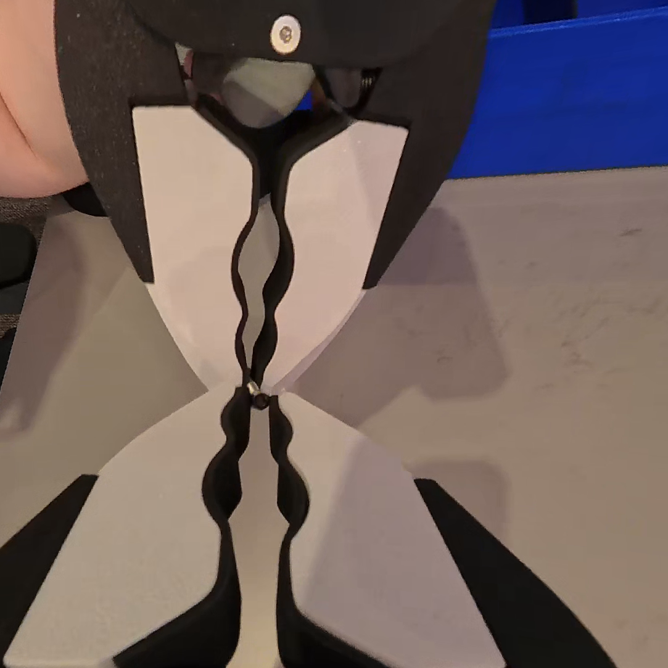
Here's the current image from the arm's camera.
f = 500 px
Prompt: Which one is farther, camera-wise: the pale table seen at (x=597, y=355) or the spot at pixel (x=607, y=585)?
Response: The pale table seen at (x=597, y=355).

Prompt: Depth to the spot at pixel (x=635, y=20), please.
Response: Approximately 274 millimetres.

Prompt: How far from the camera would you say the spot at pixel (x=630, y=543) is?
Response: Approximately 258 millimetres.

Prompt: Camera-to-spot at pixel (x=660, y=520) range?
Response: Approximately 263 millimetres.

Prompt: How far apart, point to point, are the pale table seen at (x=597, y=355) and the spot at pixel (x=607, y=585)?
Response: Approximately 125 millimetres.

Prompt: The spot at pixel (x=273, y=582) or the spot at pixel (x=224, y=298), which one's closer?
Response: The spot at pixel (x=224, y=298).

Prompt: Judge whether the spot at pixel (x=553, y=47) lies more than 200 millimetres away from the camera. Answer yes or no.
Response: Yes.

Prompt: How far would I have to move to get from the spot at pixel (x=635, y=20) to the spot at pixel (x=630, y=543) in a straight line?
Response: Approximately 239 millimetres.

